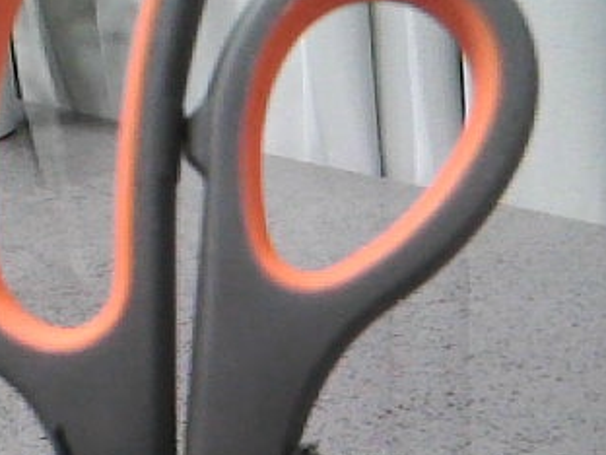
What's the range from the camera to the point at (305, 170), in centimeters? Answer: 71.3
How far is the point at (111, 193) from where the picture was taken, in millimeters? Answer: 700
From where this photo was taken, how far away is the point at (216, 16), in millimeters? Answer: 790
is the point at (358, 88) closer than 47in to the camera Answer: Yep.
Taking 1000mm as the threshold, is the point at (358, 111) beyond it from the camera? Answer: Nope.
